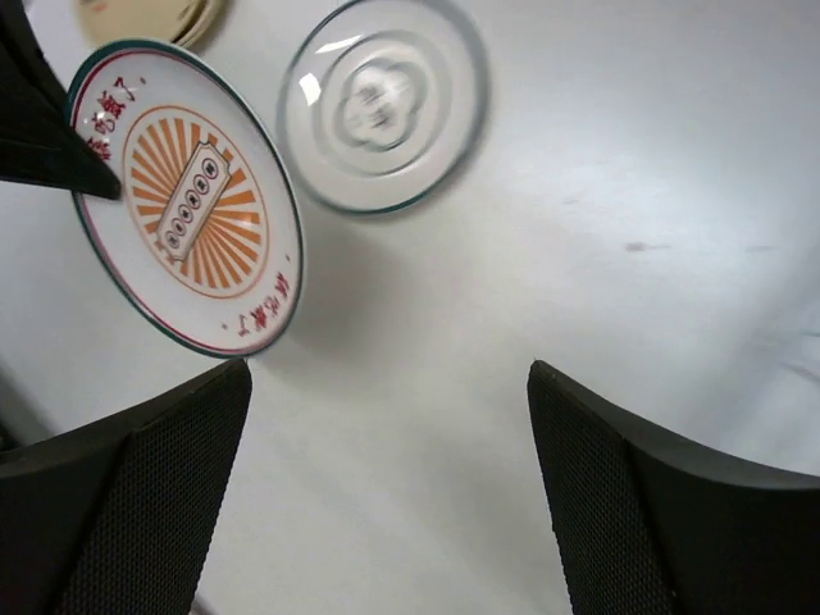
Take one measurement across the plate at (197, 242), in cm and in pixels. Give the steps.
Actual size ≈ 17.4 cm
Edges: (108, 44), (259, 348)
Apparent size = √((259 − 108)² + (348 − 44)²) = 339 px
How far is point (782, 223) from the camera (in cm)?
31.0
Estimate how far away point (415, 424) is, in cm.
40.2
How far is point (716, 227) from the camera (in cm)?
32.4
